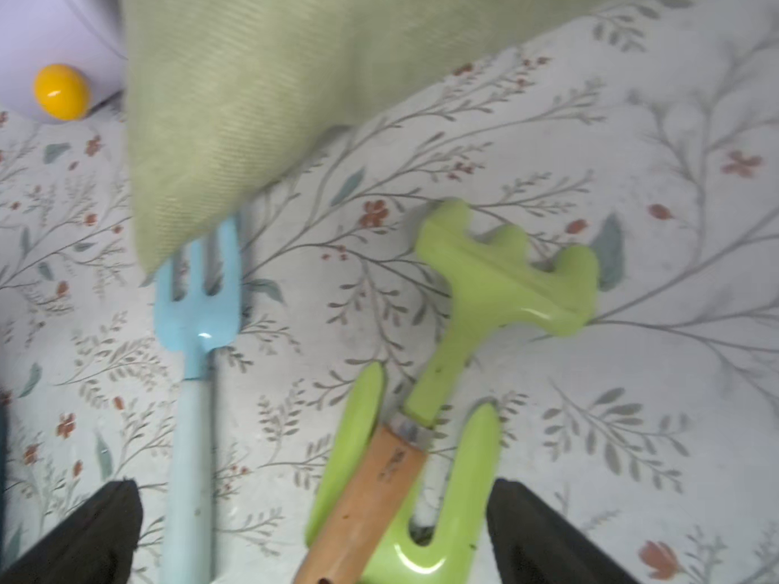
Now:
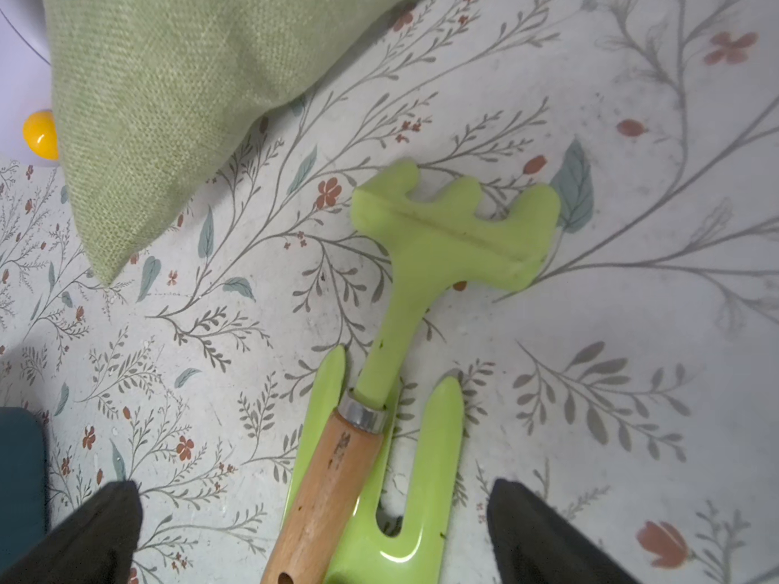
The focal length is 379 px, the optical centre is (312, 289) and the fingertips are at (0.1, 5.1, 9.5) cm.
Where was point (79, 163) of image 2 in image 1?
[159, 146]
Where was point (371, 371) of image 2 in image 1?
[423, 392]
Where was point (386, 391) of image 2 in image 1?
[434, 412]
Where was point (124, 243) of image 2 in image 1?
[180, 234]
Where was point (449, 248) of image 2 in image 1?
[512, 291]
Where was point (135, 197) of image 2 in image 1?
[209, 191]
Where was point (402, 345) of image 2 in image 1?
[456, 371]
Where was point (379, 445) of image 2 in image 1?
[424, 461]
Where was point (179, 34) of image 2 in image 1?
[308, 47]
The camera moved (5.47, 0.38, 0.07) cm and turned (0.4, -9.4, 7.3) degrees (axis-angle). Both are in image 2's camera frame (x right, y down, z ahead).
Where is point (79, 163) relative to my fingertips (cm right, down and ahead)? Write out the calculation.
Same point in image 1: (159, 146)
Lens distortion: small
Without the rotation = (159, 146) rotated by (-0.4, 9.4, -7.3) degrees = (212, 172)
Disparity in x = 212 - 79 = 133 px
Pixels from centre = 212 - 312 = -100 px
Depth = (focal length * move right - pixels from centre * move ahead) / disparity = (379 * 5.47 - (-100) * 0.07) / 133 = (2073.13 - (-7)) / 133 = 2080.13 / 133 = 15.6 cm
Right of the camera: about -9.6 cm
Down from the camera: about -4.9 cm
From the fingertips = (right, down, depth) - fingertips = (-9.6, -4.9, 15.6) - (0.1, 5.1, 9.5) = (-9.7, -10.0, 6.1) cm
Between the fingers? no
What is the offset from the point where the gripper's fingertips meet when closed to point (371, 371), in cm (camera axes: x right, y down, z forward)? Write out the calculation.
Same point in image 1: (423, 392)
Lens distortion: small
Without the rotation = (423, 392) rotated by (-0.4, 9.4, -7.3) degrees = (508, 382)
Disparity in x = 508 - 371 = 137 px
Pixels from centre = 508 - 312 = 196 px
Depth = (focal length * move right - pixels from centre * move ahead) / disparity = (379 * 5.47 - 196 * 0.07) / 137 = (2073.13 - 13.72) / 137 = 2059.41 / 137 = 15.0 cm
Right of the camera: about 2.3 cm
Down from the camera: about 3.0 cm
From the fingertips = (right, down, depth) - fingertips = (2.3, 3.0, 15.0) - (0.1, 5.1, 9.5) = (2.2, -2.1, 5.5) cm
Between the fingers? no
